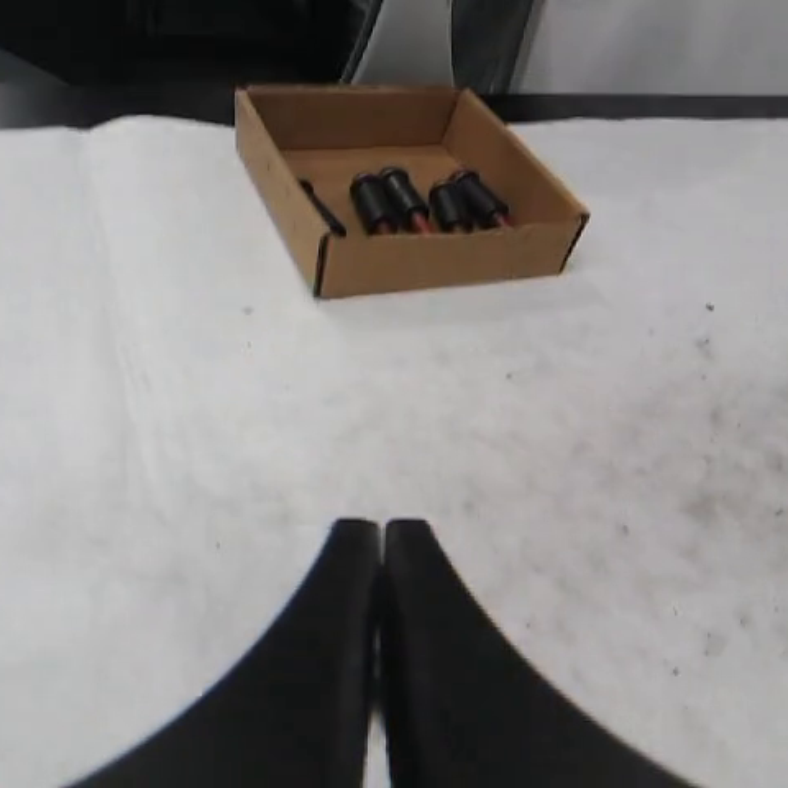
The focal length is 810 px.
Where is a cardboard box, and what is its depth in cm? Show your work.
Pixel: (439, 271)
Opposite edges: (259, 193), (564, 188)
Size in the image = sqrt((564 - 259)^2 + (193 - 188)^2) = 305 px
True size: about 16.9 cm
Distance = focal length * true size / size in the image = 810 * 16.9 / 305 = 44.9 cm
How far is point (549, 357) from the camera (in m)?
0.398
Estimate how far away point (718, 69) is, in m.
1.030
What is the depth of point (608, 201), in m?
0.535
